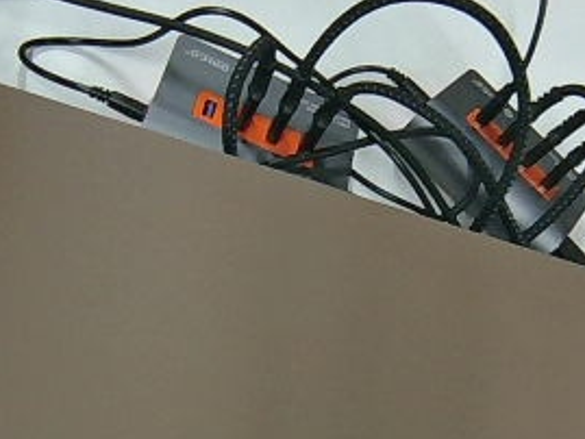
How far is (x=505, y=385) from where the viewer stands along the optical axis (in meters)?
0.382

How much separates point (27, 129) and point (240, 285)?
93mm

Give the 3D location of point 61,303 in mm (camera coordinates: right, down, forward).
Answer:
(-77, 28, 338)

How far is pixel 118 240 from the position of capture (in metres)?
0.357

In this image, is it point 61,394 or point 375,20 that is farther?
point 375,20

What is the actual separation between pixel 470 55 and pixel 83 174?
0.279 metres

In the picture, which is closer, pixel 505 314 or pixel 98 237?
pixel 98 237

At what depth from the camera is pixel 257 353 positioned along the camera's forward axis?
353 millimetres

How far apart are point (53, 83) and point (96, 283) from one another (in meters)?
0.148

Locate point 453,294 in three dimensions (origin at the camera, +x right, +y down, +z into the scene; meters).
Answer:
(0.063, 0.029, 0.394)

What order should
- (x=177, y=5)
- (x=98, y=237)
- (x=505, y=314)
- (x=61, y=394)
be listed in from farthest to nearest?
(x=177, y=5) > (x=505, y=314) > (x=98, y=237) > (x=61, y=394)

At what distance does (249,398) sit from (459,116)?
219mm

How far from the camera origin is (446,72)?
21.94 inches

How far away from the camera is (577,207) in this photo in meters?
0.507

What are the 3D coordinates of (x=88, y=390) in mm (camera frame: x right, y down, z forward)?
(-67, 55, 325)

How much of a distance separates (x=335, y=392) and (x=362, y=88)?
13.5 centimetres

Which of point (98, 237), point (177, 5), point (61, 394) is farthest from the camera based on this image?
point (177, 5)

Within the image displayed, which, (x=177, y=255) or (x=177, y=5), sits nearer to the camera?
(x=177, y=255)

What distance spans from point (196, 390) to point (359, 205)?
0.105 metres

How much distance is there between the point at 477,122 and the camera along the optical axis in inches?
19.91

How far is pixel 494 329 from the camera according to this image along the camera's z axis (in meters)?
0.393

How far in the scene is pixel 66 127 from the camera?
1.217 feet

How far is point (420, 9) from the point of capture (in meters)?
0.574
